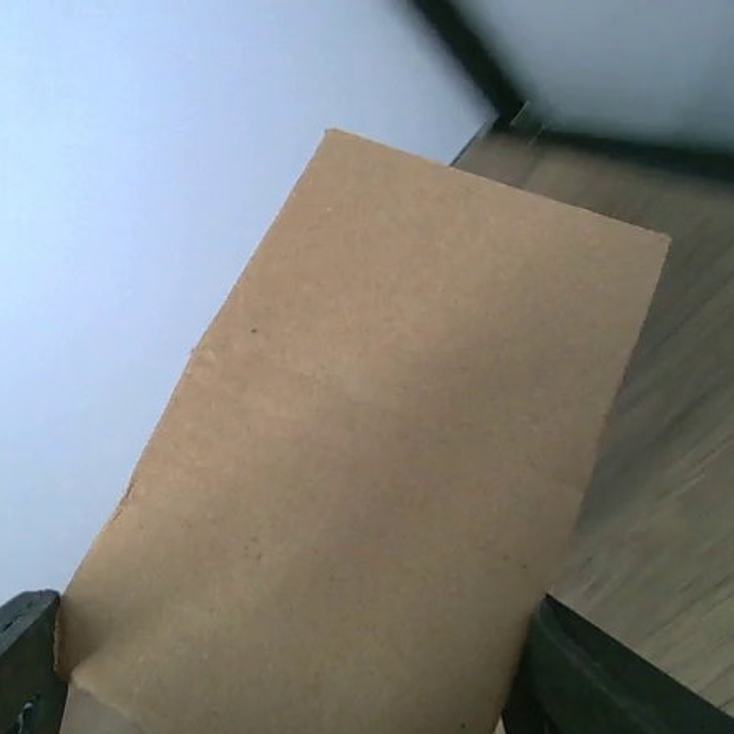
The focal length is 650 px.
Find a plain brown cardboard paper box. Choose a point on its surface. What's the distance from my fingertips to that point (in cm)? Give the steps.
Where the fingertips would meet: pixel (281, 632), depth ≈ 9.5 cm
Plain brown cardboard paper box: pixel (301, 598), depth ≈ 8.8 cm
Forward = object depth − fingertip depth = 8.8 − 9.5 = -0.7 cm
Right of the fingertips ≈ 0.3 cm
Down from the fingertips ≈ -0.7 cm
Distance = √(forward² + right² + down²) = √((-0.7)² + 0.3² + (-0.7)²) = 1.0 cm
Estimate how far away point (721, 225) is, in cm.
31.9
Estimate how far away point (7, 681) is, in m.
0.075
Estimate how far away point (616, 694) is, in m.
0.063
